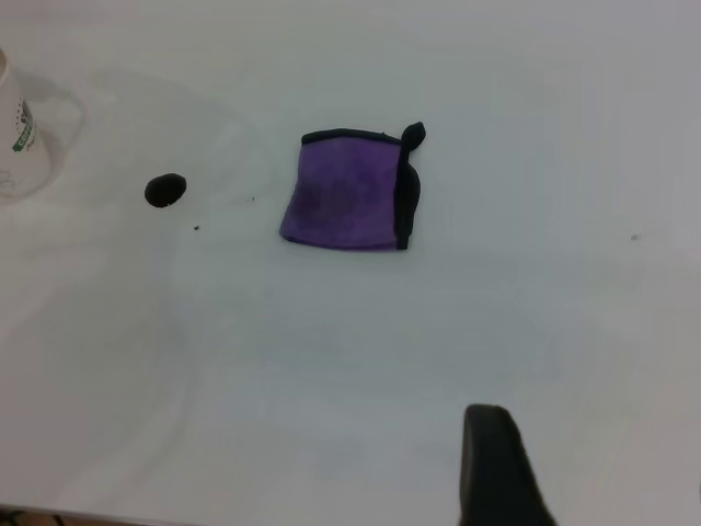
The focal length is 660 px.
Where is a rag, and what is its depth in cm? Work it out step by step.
Position in the image: (345, 197)
Endpoints: (297, 178), (419, 189)
Apparent size = sqrt((419 - 297)^2 + (189 - 178)^2) = 122 px
Actual size ≈ 11.0 cm
Depth = focal length * actual size / apparent size = 660 * 11.0 / 122 = 59.5 cm
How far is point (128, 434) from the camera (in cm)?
49.4
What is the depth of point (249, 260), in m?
0.565
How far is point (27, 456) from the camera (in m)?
0.490
